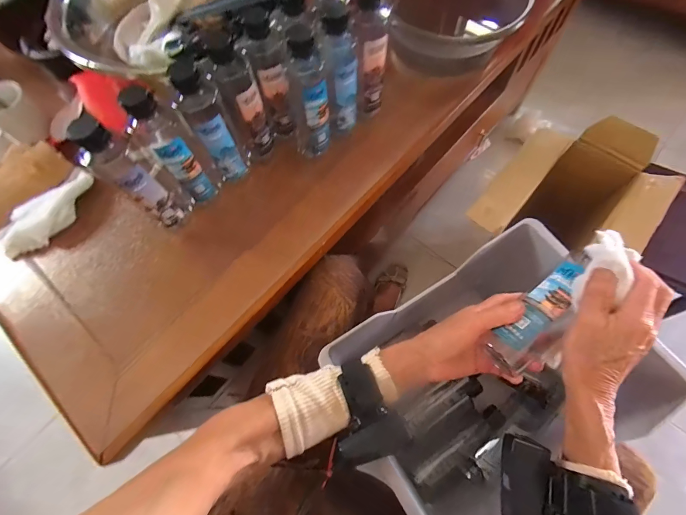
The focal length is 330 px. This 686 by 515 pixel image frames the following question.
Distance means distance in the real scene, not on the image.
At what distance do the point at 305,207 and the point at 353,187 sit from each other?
85 mm

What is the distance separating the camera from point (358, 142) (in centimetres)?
55.1

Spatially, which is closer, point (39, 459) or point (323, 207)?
point (323, 207)

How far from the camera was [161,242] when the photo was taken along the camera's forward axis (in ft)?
1.60

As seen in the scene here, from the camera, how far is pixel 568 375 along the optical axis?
0.988 ft

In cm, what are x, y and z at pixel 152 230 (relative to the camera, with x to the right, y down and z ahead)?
(-28.0, -4.0, 49.1)

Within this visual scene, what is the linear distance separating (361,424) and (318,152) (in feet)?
1.25

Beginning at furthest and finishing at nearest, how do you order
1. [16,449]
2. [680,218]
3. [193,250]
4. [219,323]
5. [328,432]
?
1. [16,449]
2. [680,218]
3. [193,250]
4. [219,323]
5. [328,432]

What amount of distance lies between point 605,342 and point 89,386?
55.2cm

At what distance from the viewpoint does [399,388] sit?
13.80 inches

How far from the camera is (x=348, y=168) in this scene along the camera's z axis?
53.9cm

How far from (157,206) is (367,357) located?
1.056 ft

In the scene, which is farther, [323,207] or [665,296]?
[323,207]

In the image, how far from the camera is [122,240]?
48.2cm

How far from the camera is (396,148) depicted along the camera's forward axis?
0.56 metres

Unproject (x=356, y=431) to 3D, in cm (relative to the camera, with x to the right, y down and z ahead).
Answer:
(1.4, 17.4, 33.3)

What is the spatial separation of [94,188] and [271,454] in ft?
1.53

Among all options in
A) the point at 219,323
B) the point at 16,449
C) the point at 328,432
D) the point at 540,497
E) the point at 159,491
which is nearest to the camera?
the point at 159,491

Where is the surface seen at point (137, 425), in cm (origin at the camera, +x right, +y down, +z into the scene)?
(-24.1, 19.7, 39.0)

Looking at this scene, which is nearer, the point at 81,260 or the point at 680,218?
the point at 81,260

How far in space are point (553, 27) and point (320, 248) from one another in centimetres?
84.4

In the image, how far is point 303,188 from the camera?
51.1cm

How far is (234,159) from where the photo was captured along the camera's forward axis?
46.1 centimetres
